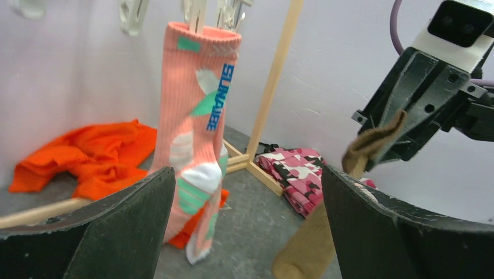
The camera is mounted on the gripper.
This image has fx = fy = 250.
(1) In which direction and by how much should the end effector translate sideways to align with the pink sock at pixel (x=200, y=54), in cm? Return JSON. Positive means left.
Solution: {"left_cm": 5.0}
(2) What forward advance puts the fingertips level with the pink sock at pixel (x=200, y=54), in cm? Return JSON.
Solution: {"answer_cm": 15.5}
